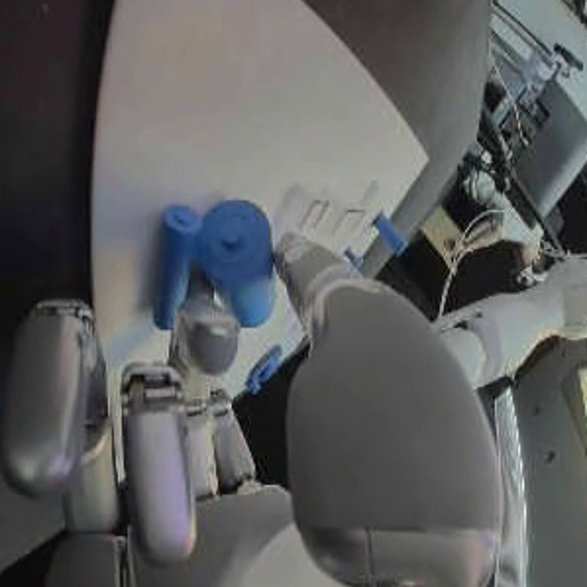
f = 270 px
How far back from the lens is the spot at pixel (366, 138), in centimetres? About 17.6 cm.
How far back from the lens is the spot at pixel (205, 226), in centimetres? About 11.5 cm.
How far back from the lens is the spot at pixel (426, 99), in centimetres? About 20.8 cm.
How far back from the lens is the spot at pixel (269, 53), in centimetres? About 8.4 cm.
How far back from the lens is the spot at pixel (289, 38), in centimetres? About 8.5 cm.
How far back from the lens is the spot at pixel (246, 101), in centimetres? About 9.1 cm.
